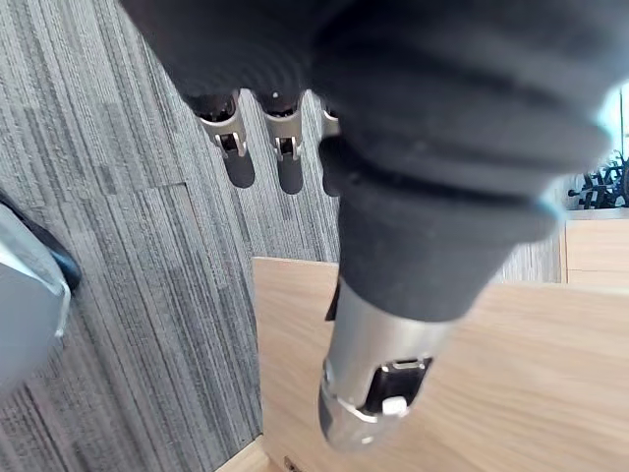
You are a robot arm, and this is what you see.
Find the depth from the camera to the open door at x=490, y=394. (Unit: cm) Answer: Approx. 28.2 centimetres.
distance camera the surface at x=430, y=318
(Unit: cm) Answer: Approx. 6.1 centimetres.
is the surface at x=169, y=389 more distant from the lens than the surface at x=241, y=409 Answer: No.
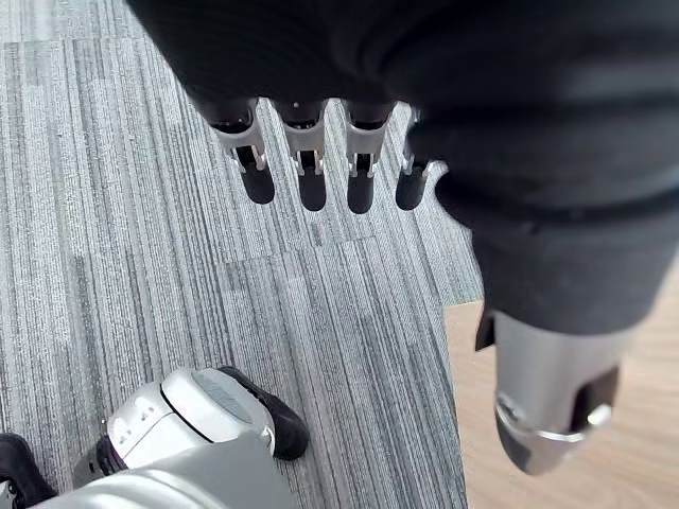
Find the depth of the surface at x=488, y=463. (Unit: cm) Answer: Approx. 47.6 centimetres.
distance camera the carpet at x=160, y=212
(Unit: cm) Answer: Approx. 56.0 centimetres.
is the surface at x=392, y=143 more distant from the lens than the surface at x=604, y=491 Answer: Yes.
